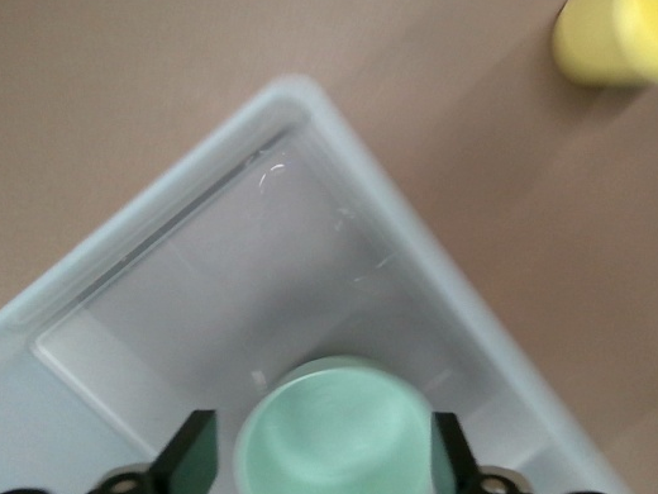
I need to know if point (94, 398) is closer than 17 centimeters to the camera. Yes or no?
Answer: no
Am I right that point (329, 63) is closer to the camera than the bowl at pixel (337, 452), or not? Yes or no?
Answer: yes
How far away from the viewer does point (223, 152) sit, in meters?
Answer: Around 0.298 meters.
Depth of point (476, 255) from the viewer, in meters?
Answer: 0.320 meters.
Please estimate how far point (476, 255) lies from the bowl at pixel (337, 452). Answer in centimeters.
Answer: I get 16.8 centimeters.
